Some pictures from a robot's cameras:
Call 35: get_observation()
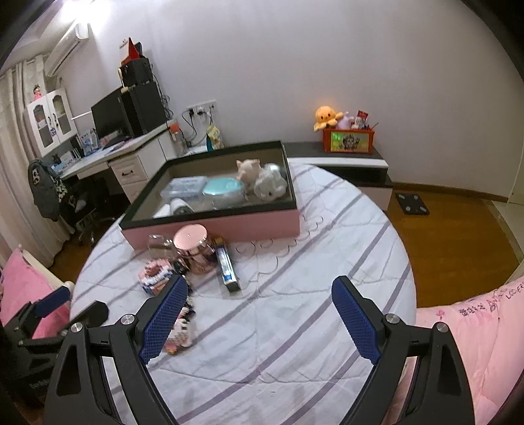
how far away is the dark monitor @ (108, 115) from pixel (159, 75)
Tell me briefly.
Straight-line distance, pixel (159, 75) to the dark monitor @ (108, 115): 22.2 inches.
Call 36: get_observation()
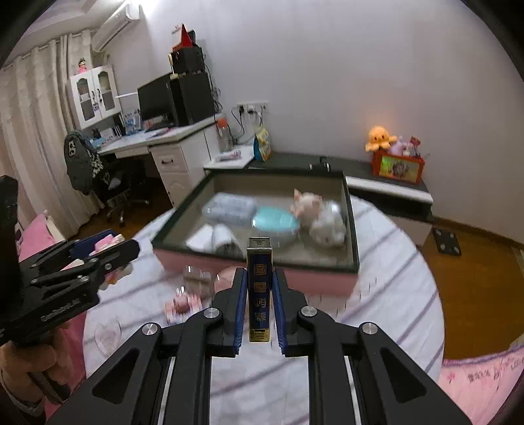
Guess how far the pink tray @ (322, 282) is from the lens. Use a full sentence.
The camera is separated from the pink tray @ (322, 282) by 8.5 inches.
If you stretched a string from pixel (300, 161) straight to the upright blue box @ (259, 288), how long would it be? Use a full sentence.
distance from pixel (300, 161) to the upright blue box @ (259, 288) is roughly 50.0 inches
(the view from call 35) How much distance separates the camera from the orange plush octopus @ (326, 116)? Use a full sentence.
The camera's distance to the orange plush octopus @ (326, 116) comes out to 41.0 inches.
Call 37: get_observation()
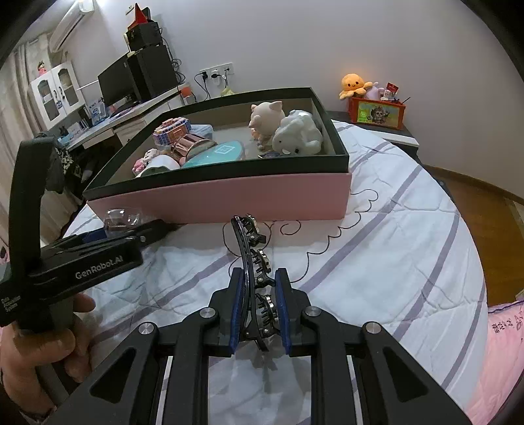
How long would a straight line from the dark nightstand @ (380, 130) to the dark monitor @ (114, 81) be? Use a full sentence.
The dark monitor @ (114, 81) lies at a distance from the dark nightstand @ (380, 130) of about 76.0 inches.
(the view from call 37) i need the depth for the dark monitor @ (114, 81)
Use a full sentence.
The dark monitor @ (114, 81) appears at a camera distance of 39.5 inches.
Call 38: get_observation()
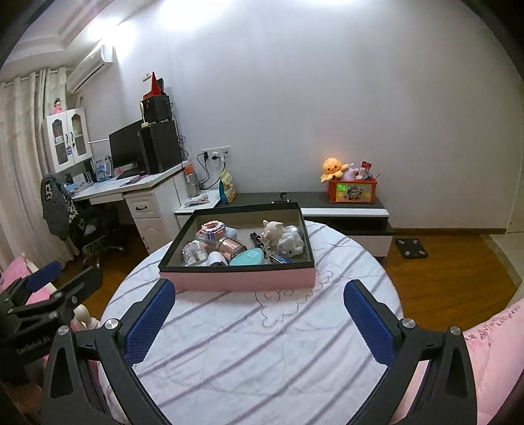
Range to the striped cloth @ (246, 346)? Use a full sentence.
The z-distance from the camera to the striped cloth @ (246, 346) is 9.6 inches.
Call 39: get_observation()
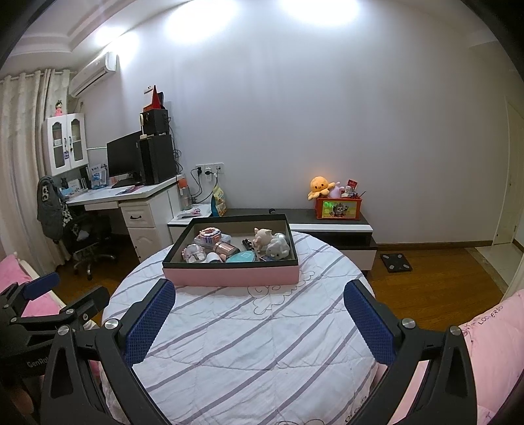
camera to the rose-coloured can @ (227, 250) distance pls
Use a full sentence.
The rose-coloured can @ (227, 250) lies at roughly 17.2 inches from the camera.
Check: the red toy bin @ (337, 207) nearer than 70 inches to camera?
yep
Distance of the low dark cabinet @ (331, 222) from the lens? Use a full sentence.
The camera's distance to the low dark cabinet @ (331, 222) comes out to 52.1 inches.
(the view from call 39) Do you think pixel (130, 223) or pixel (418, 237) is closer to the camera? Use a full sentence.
Looking at pixel (130, 223) and pixel (418, 237), the camera sits closer to pixel (130, 223).
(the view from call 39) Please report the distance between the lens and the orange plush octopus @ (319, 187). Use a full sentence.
Looking through the camera, the orange plush octopus @ (319, 187) is about 52.5 inches away.
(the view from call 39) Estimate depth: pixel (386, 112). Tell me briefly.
Measured from the camera, pixel (386, 112) is 45.6 inches away.
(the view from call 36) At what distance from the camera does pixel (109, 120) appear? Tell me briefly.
The distance between the lens and pixel (109, 120) is 67.4 inches.
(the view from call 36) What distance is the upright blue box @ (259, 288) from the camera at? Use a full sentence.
The range from the camera to the upright blue box @ (259, 288) is 4.3 inches.
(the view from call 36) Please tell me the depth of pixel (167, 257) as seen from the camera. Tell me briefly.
The distance between the lens and pixel (167, 257) is 10.6 inches.
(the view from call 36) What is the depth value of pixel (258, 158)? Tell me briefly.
Judging by eye, pixel (258, 158) is 51.9 inches from the camera.
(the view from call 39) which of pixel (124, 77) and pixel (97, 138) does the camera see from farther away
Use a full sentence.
Between pixel (124, 77) and pixel (97, 138), the object deeper in the scene is pixel (97, 138).
